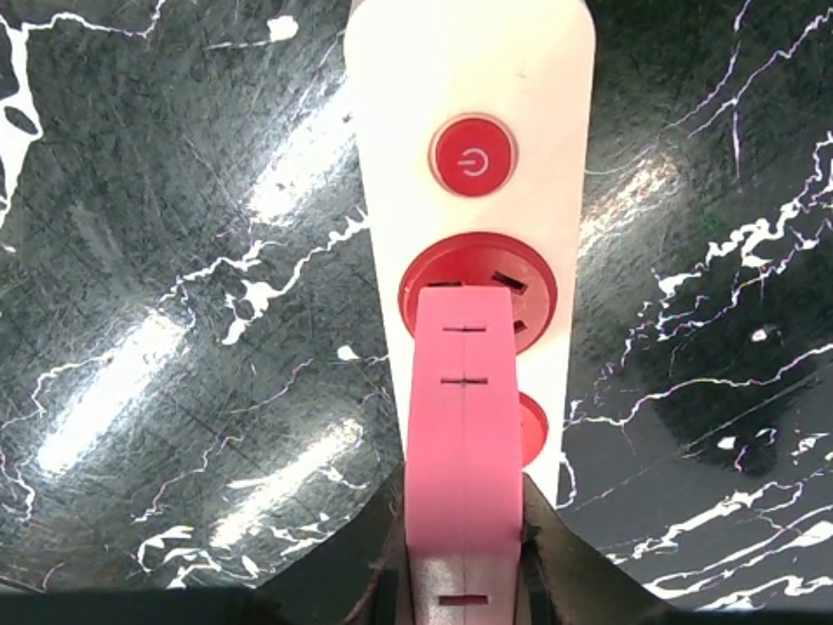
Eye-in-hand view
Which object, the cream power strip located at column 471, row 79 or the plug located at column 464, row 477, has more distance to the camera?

the cream power strip

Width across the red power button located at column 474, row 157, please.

approx. 1.6 cm

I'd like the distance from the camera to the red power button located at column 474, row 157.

approx. 13.3 cm

